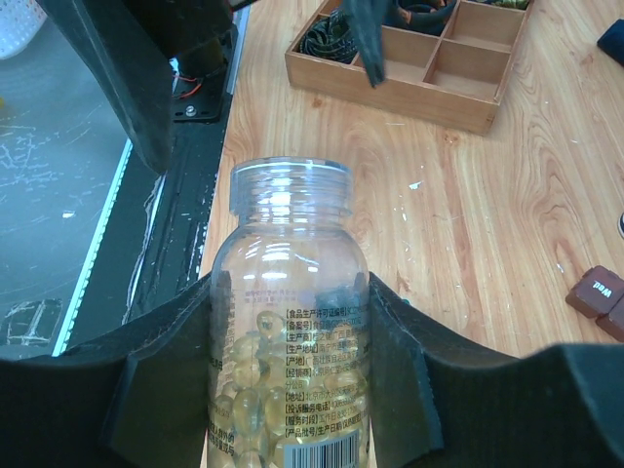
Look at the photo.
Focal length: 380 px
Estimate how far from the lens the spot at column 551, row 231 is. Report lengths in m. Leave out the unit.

0.375

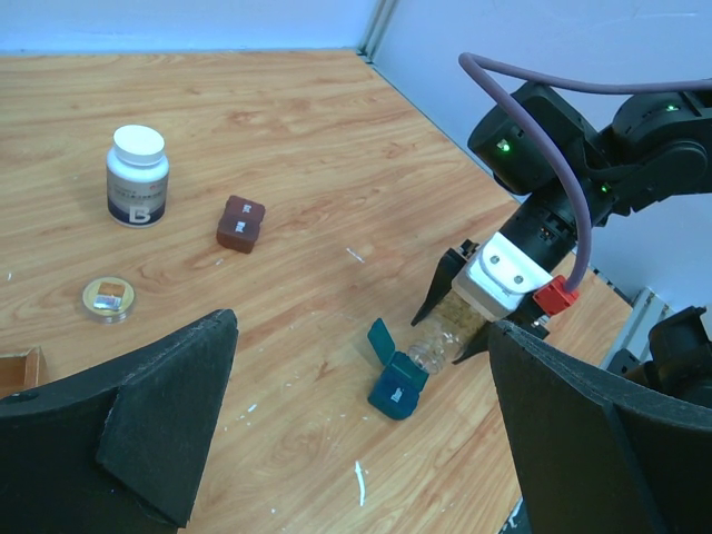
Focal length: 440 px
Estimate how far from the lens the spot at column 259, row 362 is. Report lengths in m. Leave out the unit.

0.382

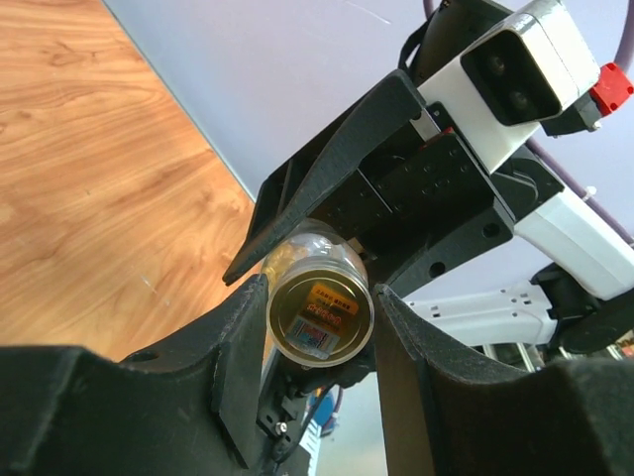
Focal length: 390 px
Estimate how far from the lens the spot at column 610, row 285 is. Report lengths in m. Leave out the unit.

0.381

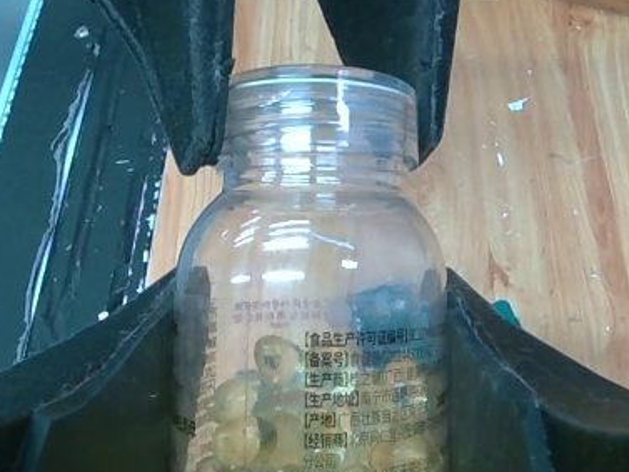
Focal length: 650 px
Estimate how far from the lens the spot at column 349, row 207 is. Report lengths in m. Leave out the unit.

0.106

